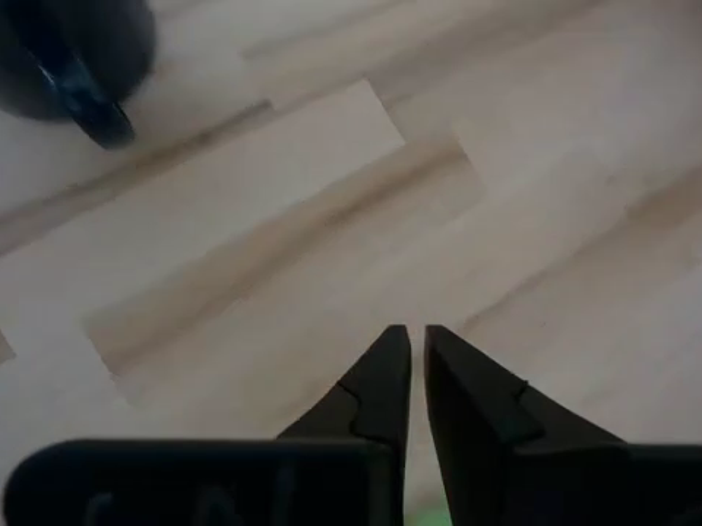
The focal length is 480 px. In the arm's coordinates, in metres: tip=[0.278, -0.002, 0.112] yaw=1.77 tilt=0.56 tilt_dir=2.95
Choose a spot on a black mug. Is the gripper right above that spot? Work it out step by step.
Black mug: pixel (34, 59)
Where the gripper would land: (336, 349)
Error right in the picture ≈ -0.113 m
Error up in the picture ≈ 0.097 m
Picture right, in the arm's axes = (cos(yaw), sin(yaw)) = (cos(1.77), sin(1.77)) = (-0.198, 0.980)
Picture up, in the arm's axes = (-sin(yaw), cos(yaw)) = (-0.980, -0.198)
Move = error right * picture right + error up * picture up = -0.113 * (-0.198, 0.980) + 0.097 * (-0.980, -0.198) = (-0.073, -0.130) m
Goal = tip + move = (0.278, -0.002) + (-0.073, -0.130) = (0.205, -0.132) m
Distance to move = sqrt((-0.073)^2 + (-0.130)^2) = 0.149 m
Lined up (within 0.02 m)? 0.149 >= 0.02, so no
